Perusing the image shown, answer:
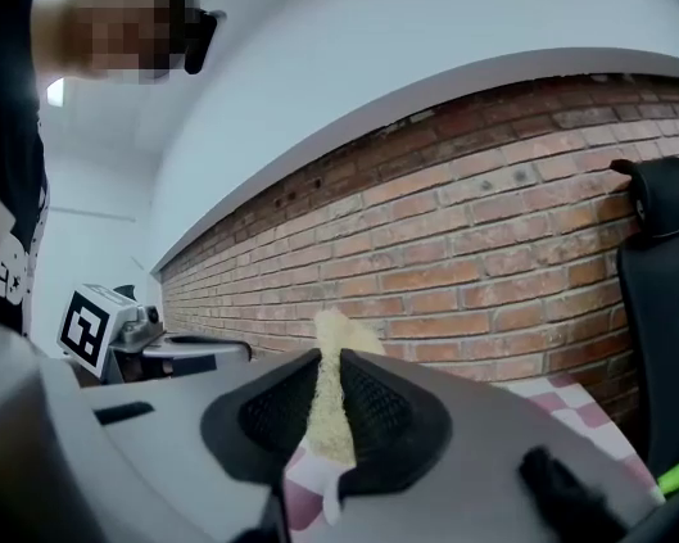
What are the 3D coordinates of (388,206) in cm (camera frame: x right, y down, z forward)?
(12.8, -17.0, 48.1)

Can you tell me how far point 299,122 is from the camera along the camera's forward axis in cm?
45.6

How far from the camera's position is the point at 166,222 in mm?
1245

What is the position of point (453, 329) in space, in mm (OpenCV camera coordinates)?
(259, 133, 401)

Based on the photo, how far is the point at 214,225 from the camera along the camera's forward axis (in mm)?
993

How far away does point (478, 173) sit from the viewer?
36.3 centimetres

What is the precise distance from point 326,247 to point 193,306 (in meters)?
1.225

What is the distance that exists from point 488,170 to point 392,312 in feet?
1.355

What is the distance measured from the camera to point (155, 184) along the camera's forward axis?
180.7cm

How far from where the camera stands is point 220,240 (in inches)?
37.34

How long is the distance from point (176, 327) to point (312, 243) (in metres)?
1.824

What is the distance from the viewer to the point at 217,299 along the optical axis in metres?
0.960

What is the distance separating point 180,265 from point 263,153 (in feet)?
4.725

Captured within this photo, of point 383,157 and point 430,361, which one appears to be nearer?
point 430,361

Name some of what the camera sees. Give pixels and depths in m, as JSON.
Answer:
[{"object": "pale yellow sponge", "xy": [334, 335], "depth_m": 0.117}]

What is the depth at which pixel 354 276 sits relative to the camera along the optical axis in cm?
53.3

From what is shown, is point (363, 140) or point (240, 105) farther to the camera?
point (240, 105)
